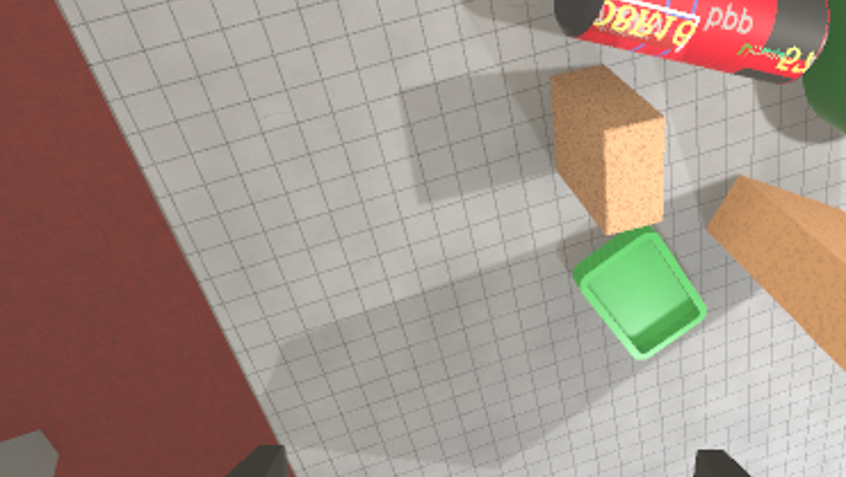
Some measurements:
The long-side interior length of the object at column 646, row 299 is 3.3 inches.
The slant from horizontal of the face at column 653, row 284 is 0°.
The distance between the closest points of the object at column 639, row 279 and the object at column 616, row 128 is 2.1 inches.
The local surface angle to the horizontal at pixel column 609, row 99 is 90°.
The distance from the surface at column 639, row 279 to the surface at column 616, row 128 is 6.7 inches.
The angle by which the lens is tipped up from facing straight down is 34°.
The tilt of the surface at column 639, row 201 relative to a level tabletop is 0°.
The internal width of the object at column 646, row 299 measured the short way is 1.9 inches.
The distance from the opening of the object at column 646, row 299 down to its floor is 0.3 inches.
